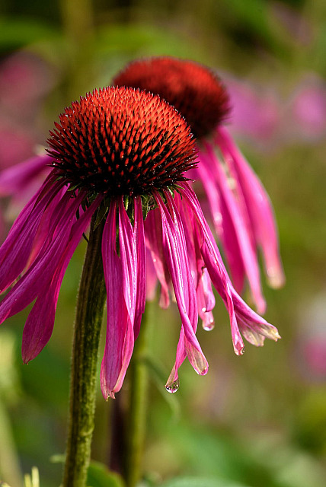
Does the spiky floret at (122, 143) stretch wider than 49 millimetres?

no

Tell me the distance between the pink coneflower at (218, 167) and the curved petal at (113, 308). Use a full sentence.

A straight line from the pink coneflower at (218, 167) to the curved petal at (113, 308) would be 110 millimetres long.

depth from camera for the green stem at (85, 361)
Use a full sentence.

The range from the camera to the green stem at (85, 361) is 201 millimetres.

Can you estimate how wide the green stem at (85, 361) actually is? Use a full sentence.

The real width of the green stem at (85, 361) is roughly 6 millimetres.

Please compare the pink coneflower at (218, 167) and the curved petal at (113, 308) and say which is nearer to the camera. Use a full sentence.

For the pink coneflower at (218, 167) versus the curved petal at (113, 308), closer to the camera is the curved petal.

